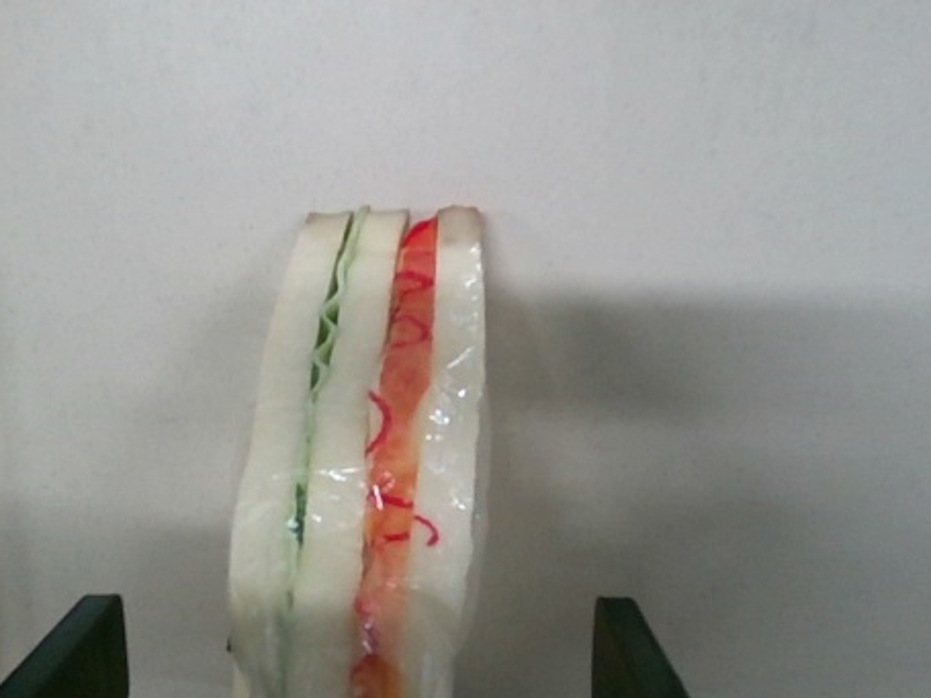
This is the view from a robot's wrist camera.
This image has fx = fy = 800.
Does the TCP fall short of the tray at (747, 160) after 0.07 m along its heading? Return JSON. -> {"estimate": false}
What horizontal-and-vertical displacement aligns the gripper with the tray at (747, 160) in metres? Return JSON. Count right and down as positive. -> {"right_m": 0.094, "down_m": -0.094}
